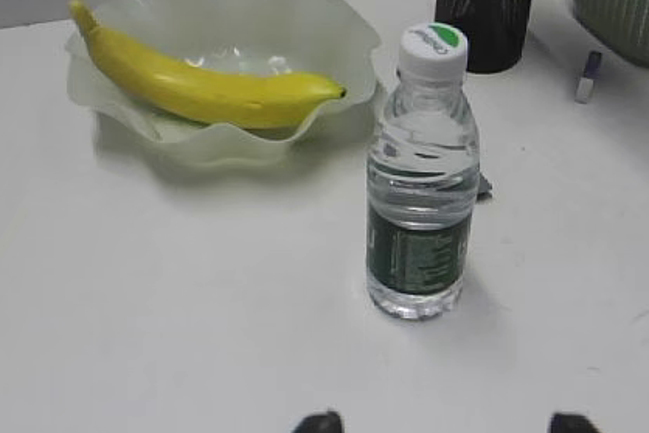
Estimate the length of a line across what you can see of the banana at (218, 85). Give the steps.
True span ≈ 15.7 cm
Opposite edges: (88, 45), (307, 113)
Apparent span = √((307 - 88)² + (113 - 45)²) = 229 px
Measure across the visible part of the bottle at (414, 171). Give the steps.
True span ≈ 5.7 cm
Opposite edges: (367, 171), (478, 171)
Apparent span = 478 - 367 = 111 px
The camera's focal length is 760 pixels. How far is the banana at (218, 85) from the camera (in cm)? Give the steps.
Depth = focal length × true span / apparent span = 760 × 15.7 / 229 = 52.1 cm
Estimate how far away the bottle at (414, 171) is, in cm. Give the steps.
Depth = focal length × true span / apparent span = 760 × 5.7 / 111 = 39.0 cm
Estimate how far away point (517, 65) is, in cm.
64.8
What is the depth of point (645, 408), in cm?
42.2
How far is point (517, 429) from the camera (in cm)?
40.8
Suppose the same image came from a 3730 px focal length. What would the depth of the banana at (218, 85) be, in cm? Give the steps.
Depth = focal length × true span / apparent span = 3730 × 15.7 / 229 = 255.7 cm
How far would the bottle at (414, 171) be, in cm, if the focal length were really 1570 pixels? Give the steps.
Depth = focal length × true span / apparent span = 1570 × 5.7 / 111 = 80.6 cm
